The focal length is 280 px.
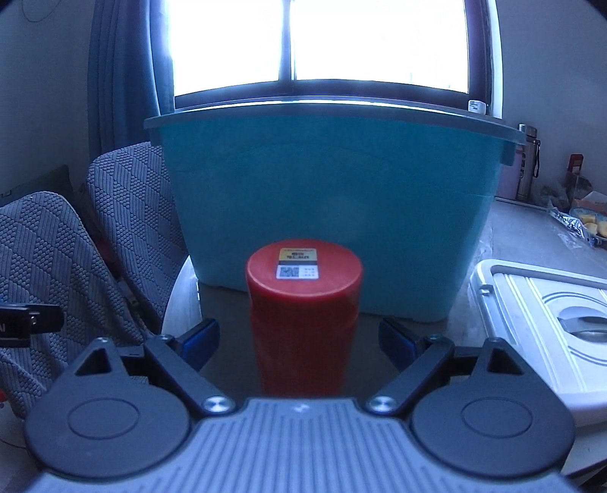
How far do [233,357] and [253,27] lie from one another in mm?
1135

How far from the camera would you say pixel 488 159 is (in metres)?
0.148

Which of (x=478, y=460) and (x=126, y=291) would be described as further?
(x=126, y=291)

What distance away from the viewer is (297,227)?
0.214 m

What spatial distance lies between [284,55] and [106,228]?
81.0cm

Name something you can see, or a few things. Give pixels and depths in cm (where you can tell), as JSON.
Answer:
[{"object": "steel flask", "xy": [527, 159], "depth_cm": 60.7}, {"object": "big teal bin", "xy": [330, 205], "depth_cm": 19.6}, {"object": "red canister", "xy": [304, 315], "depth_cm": 8.9}, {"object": "white lid", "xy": [546, 326]}]

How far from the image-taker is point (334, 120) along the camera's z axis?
0.161 m

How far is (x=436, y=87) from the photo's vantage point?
778 millimetres

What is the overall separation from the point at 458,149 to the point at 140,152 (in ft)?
2.703

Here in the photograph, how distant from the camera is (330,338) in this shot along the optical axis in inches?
3.72

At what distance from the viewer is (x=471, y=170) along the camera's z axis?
0.508 feet

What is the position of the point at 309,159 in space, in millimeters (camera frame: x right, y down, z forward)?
(4, -64, 181)

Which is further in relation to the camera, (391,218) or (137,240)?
(137,240)

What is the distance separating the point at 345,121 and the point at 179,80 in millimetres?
1192

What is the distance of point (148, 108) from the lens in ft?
2.577

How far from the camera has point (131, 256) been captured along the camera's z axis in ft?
1.994

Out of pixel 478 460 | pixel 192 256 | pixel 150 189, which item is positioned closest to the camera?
pixel 478 460

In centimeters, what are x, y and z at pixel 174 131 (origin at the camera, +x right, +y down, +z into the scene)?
(-10.4, -10.1, 19.7)
